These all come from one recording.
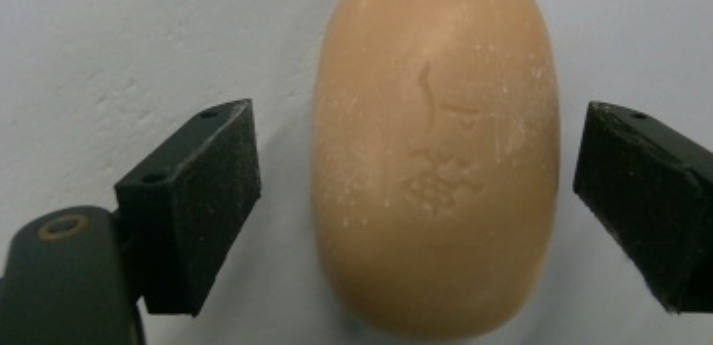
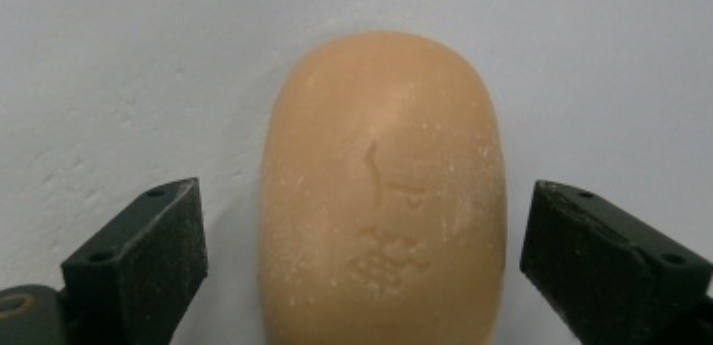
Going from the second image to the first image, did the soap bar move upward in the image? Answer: yes
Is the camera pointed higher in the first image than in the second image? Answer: no
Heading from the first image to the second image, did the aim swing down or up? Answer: up
